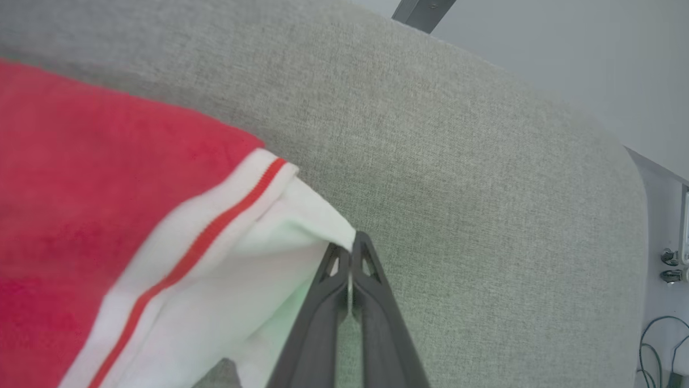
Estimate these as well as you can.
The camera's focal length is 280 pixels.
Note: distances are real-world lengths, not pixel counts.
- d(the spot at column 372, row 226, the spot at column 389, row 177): 3.0 cm
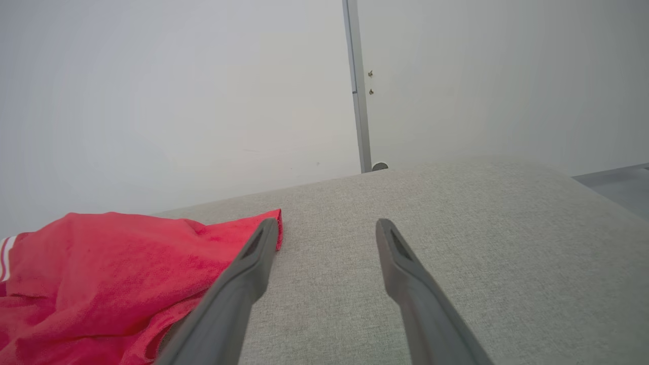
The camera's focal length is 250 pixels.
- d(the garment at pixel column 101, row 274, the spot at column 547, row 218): 39.8 cm
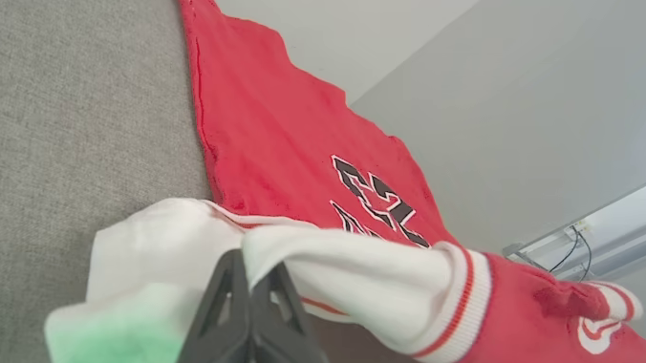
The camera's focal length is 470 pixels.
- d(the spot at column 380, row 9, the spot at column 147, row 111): 51.4 cm
